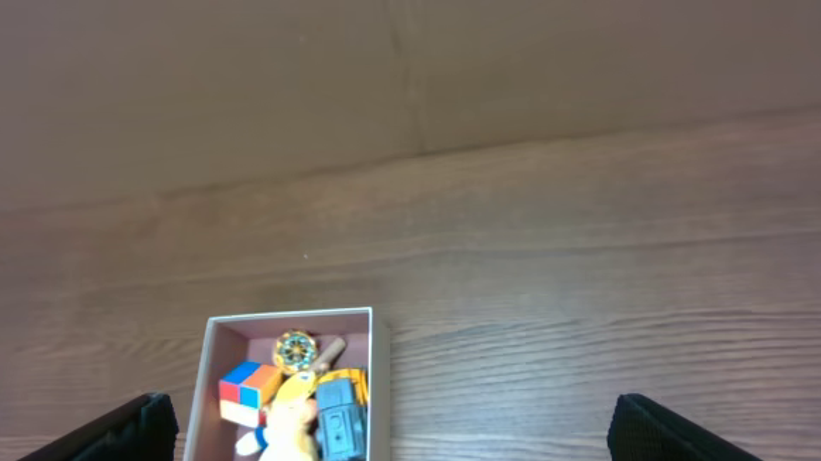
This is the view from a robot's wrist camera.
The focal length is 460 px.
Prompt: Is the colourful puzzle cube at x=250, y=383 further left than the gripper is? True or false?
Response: true

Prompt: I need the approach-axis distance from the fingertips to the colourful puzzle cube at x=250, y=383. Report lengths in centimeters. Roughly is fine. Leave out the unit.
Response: 32

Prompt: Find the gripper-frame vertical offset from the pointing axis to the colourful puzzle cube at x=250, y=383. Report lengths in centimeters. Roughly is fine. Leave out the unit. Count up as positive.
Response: -27

